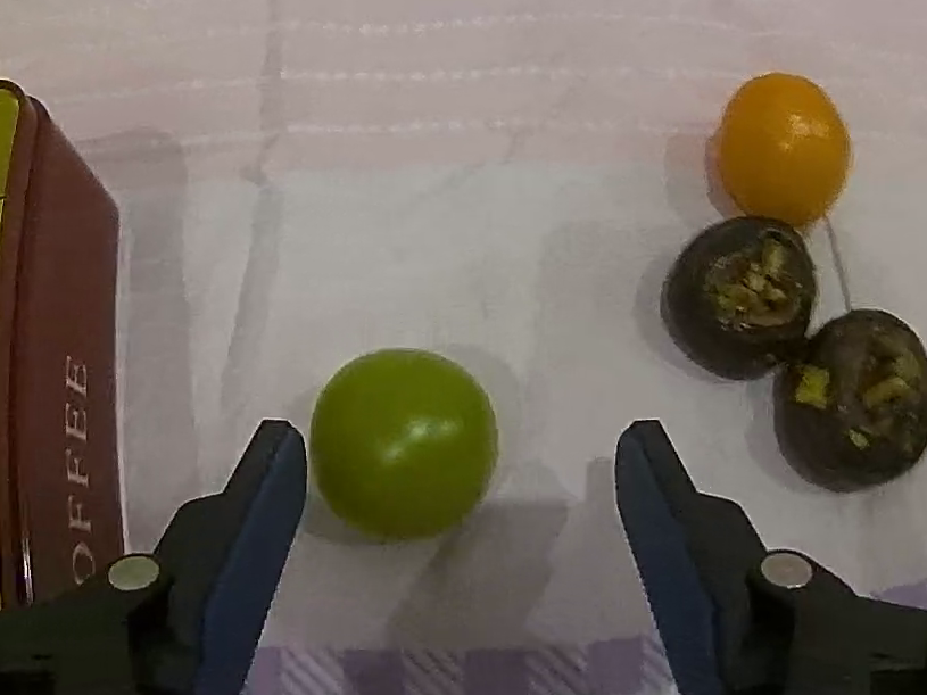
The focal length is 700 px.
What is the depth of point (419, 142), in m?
0.18
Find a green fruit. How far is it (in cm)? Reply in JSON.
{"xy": [402, 424], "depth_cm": 12.1}
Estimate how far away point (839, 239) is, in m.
0.17
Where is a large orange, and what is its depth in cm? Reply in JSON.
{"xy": [781, 142], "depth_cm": 15.3}
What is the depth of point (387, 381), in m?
0.12
